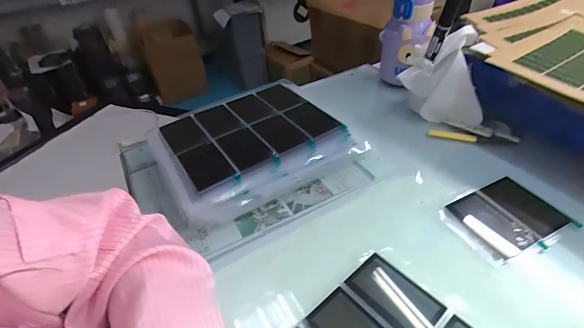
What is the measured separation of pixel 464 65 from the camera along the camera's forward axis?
486 millimetres

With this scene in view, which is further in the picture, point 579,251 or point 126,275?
point 579,251

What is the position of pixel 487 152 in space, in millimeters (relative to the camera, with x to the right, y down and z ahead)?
(298, -18, 483)

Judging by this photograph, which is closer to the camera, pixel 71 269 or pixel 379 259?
pixel 71 269

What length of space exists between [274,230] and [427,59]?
0.383 metres

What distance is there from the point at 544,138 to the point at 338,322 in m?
0.416

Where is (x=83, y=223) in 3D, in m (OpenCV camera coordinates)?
(-0.166, 0.047, 0.252)

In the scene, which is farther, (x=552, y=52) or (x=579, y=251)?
(x=552, y=52)

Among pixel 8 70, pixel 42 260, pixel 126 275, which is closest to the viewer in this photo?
pixel 42 260

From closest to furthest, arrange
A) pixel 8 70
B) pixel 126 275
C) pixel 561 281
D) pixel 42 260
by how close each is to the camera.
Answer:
pixel 42 260, pixel 126 275, pixel 561 281, pixel 8 70

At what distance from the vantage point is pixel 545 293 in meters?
0.314

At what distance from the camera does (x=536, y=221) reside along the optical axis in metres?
0.369

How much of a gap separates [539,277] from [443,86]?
0.978 ft

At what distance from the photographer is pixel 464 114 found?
53.4 centimetres

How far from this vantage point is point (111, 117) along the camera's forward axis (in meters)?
0.988

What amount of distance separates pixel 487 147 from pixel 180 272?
473 mm

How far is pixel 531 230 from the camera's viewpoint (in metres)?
0.362

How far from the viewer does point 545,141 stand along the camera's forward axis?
47.0cm

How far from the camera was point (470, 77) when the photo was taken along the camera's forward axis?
500 mm

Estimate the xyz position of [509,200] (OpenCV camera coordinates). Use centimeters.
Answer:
(27.2, 4.6, 39.8)

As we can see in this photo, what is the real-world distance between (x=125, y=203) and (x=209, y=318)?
135 millimetres

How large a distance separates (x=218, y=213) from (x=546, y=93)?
45.9 centimetres

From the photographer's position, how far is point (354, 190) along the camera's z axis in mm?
430
